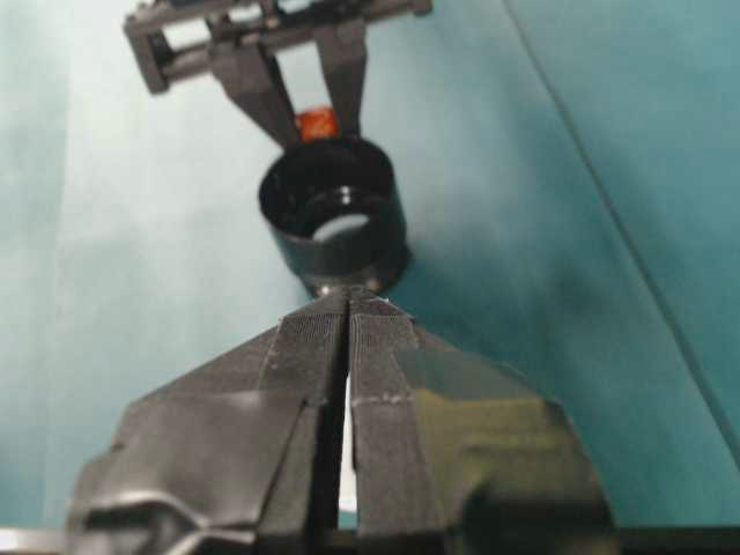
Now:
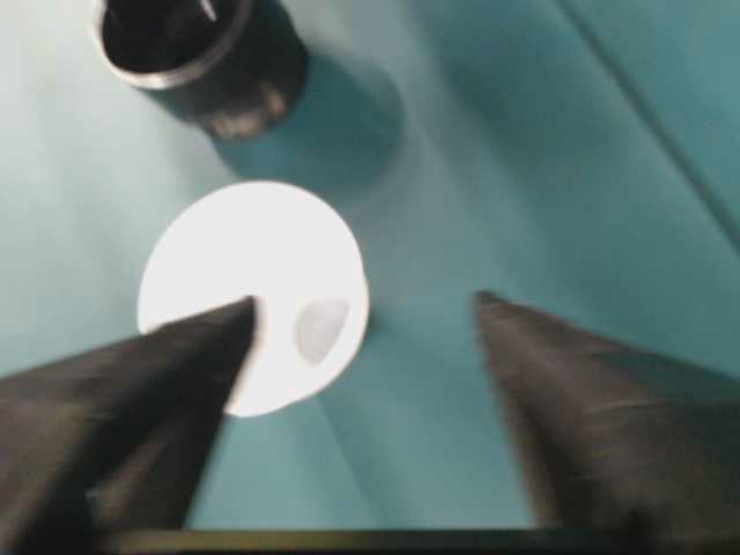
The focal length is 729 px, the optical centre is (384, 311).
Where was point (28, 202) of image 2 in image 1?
[160, 303]
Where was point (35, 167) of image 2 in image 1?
[176, 278]
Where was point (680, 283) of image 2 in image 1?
[691, 511]
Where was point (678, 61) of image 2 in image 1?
[717, 339]
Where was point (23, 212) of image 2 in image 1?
[153, 309]
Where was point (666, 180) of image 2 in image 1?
[693, 426]
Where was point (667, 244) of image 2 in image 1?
[686, 476]
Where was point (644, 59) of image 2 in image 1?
[691, 330]
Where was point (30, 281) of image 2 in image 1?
[139, 364]
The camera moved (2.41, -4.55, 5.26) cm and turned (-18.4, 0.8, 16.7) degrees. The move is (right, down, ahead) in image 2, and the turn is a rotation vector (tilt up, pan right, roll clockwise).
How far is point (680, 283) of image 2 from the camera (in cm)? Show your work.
Match in image 1: (691, 511)
Lens distortion: small
Corrected for the turn = (691, 511) rotated by (18.4, -0.8, -16.7) degrees = (684, 182)
Parallax in y = 182 - 283 = -101 px
Pixels from centre = 182 - 311 = -129 px
Depth = (focal length × move down - pixels from centre × move ahead) / parallax = (729 × (-4.55) - (-129) × 5.26) / (-101) = (-3316.95 - (-678.54)) / (-101) = -2638.41 / (-101) = 26.1 cm
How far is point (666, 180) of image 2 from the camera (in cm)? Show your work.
Match in image 1: (693, 426)
Lens distortion: small
Corrected for the turn = (693, 426) rotated by (18.4, -0.8, -16.7) degrees = (673, 99)
Parallax in y = 99 - 180 = -81 px
Pixels from centre = 99 - 311 = -212 px
Depth = (focal length × move down - pixels from centre × move ahead) / parallax = (729 × (-4.55) - (-212) × 5.26) / (-81) = (-3316.95 - (-1115.12)) / (-81) = -2201.83 / (-81) = 27.2 cm
